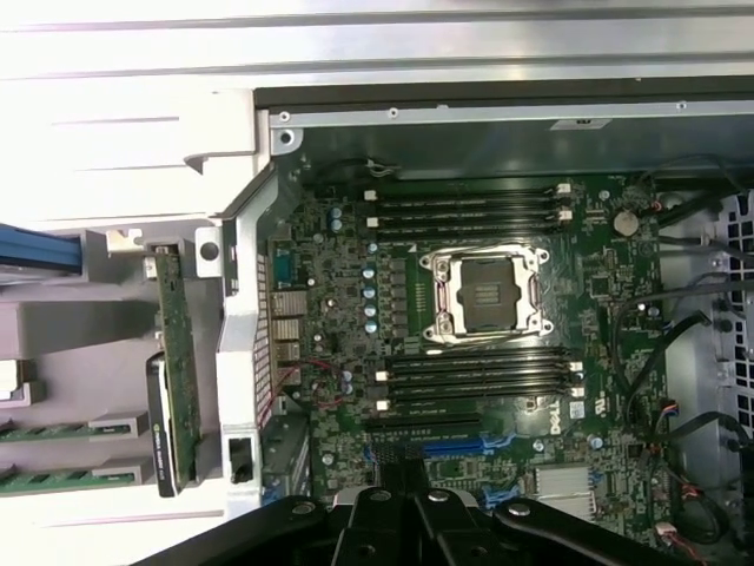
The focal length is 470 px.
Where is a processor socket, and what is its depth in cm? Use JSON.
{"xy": [488, 283], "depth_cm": 36.0}
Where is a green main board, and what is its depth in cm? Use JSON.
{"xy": [597, 268], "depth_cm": 36.5}
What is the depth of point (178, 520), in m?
0.369
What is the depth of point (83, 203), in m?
0.373
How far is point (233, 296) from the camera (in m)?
0.223
